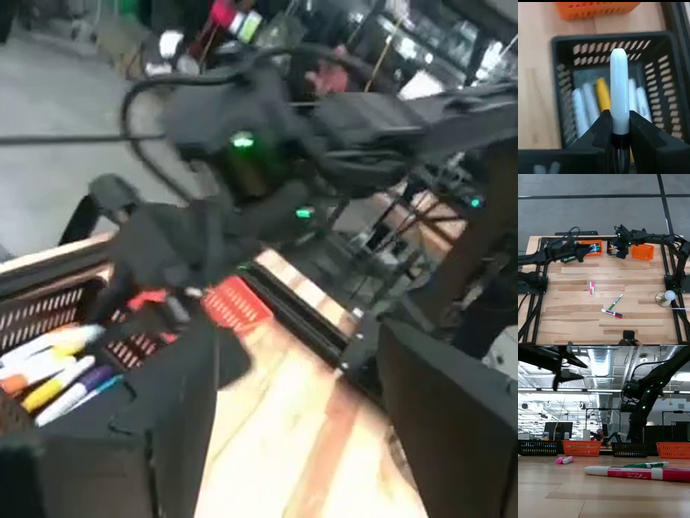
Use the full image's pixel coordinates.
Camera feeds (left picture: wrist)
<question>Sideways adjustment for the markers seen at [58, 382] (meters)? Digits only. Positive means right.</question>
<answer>-0.179</answer>
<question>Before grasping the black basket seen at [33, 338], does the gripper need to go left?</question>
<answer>yes</answer>
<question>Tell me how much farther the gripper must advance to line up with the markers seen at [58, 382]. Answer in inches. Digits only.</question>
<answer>9.1</answer>
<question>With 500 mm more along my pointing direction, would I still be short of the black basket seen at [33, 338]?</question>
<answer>no</answer>
